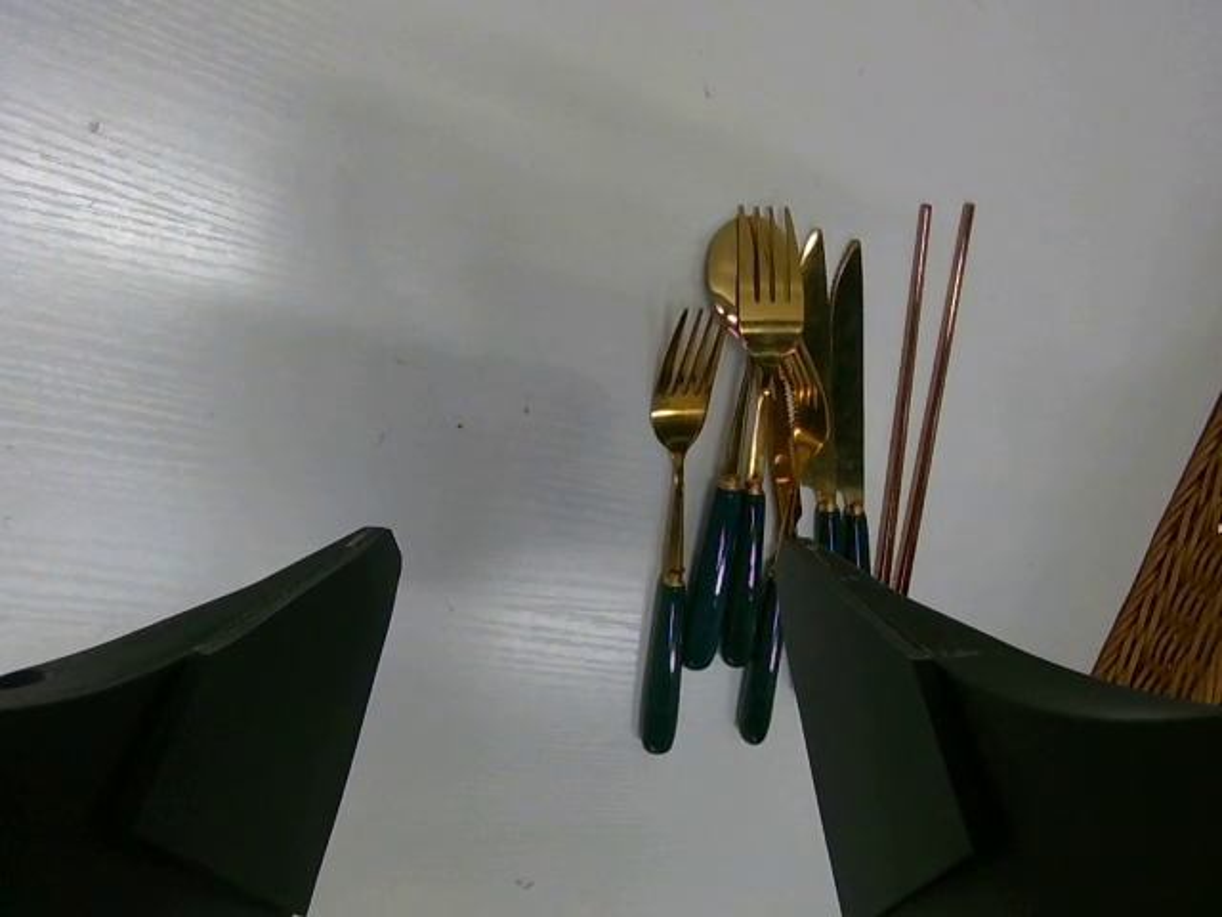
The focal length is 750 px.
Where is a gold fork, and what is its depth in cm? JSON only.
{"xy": [694, 352], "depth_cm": 27.7}
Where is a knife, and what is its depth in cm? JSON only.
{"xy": [846, 287], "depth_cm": 29.7}
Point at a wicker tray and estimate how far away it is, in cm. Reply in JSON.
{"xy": [1165, 640], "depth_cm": 40.4}
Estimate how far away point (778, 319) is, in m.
0.271
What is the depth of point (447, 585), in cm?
27.4
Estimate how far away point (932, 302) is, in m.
0.317
